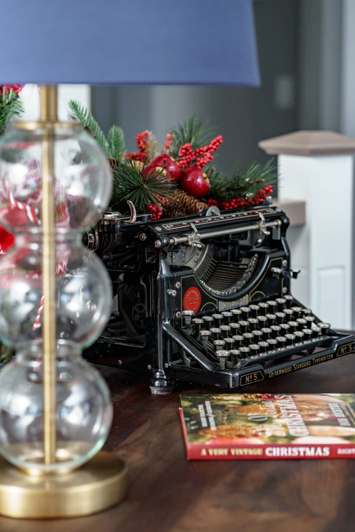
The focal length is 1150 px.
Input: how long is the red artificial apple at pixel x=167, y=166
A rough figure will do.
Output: 5 centimeters
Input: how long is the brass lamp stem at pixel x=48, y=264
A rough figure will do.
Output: 39 centimeters
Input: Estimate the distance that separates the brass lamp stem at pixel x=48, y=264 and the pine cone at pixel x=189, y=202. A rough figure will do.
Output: 55 centimeters
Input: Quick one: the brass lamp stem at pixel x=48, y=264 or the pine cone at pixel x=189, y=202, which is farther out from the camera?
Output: The pine cone
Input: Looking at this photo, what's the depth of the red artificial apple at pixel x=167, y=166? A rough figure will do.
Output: 168 centimeters
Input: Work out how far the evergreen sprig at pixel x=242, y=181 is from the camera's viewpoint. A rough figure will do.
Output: 175 centimeters
